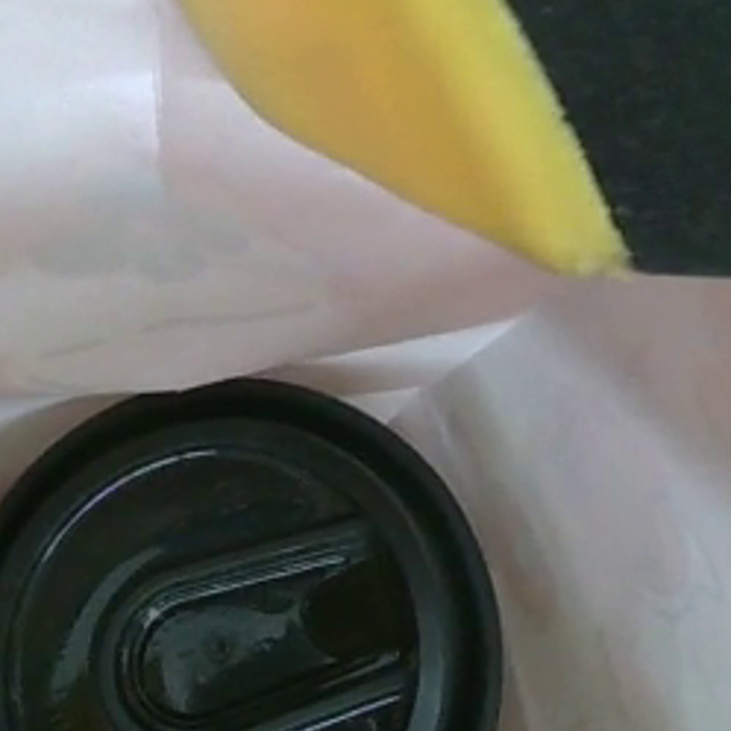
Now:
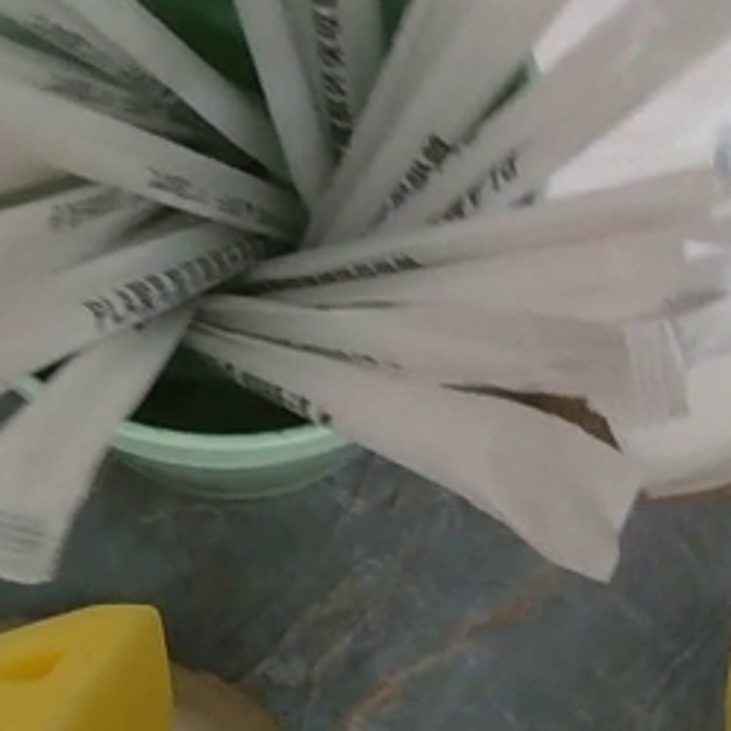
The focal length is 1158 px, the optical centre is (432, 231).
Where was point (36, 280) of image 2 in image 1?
out of view
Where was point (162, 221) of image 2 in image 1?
out of view
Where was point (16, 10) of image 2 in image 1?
out of view
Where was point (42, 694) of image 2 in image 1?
on the gripper
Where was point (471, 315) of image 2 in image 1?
out of view
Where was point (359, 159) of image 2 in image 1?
out of view
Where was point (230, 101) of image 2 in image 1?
out of view
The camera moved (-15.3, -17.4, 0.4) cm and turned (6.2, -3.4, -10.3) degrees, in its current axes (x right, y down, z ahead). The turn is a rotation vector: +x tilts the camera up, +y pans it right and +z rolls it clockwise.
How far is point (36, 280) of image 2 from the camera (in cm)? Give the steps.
Same point in image 1: out of view, so can't triangulate
Depth by eye ~ 16.1 cm
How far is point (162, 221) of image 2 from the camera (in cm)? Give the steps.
Same point in image 1: out of view, so can't triangulate
Depth by eye ~ 20.8 cm
